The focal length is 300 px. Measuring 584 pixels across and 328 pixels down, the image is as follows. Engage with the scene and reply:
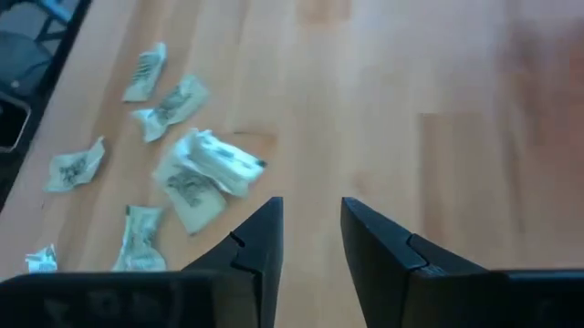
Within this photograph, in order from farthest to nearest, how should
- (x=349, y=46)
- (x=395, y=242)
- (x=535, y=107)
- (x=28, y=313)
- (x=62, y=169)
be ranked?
(x=62, y=169)
(x=349, y=46)
(x=535, y=107)
(x=395, y=242)
(x=28, y=313)

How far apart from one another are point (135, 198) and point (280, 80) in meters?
0.133

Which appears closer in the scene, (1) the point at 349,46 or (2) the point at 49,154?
(1) the point at 349,46

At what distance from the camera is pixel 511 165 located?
0.512 feet

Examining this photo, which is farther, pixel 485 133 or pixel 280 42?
pixel 280 42

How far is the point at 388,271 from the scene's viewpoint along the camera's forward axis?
0.066 metres

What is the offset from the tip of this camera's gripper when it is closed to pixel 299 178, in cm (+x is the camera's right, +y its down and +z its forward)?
(-0.5, -0.9, 7.5)

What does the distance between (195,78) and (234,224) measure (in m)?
0.119

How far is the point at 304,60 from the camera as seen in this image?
0.703 ft

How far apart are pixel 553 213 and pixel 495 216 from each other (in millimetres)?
25

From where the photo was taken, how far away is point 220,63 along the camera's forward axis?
0.235 m

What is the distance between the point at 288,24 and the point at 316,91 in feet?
0.223

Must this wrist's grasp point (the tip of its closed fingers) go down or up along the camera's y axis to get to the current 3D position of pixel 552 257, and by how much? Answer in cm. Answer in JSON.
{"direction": "down", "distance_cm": 2.6}

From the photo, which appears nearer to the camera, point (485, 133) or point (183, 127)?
point (485, 133)

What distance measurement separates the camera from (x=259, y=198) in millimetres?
186

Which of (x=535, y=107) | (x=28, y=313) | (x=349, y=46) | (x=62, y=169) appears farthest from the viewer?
(x=62, y=169)

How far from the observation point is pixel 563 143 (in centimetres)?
15.3

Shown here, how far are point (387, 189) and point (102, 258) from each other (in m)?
0.192

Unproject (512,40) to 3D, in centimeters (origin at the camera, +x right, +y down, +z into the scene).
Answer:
(13.6, -7.4, 18.0)

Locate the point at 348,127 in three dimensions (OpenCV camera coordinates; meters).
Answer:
(0.037, -0.022, 0.188)

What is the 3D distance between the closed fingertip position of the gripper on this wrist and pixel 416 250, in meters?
0.047

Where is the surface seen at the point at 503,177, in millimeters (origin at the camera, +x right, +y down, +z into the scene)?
(112, 8, 155)

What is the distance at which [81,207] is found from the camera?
0.722ft

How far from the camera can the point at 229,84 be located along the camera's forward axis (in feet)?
0.738

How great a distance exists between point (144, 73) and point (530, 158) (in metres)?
0.268

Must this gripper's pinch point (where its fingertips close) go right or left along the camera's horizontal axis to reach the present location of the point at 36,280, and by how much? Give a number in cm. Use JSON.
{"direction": "left", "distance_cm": 4.1}

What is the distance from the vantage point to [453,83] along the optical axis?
180 millimetres
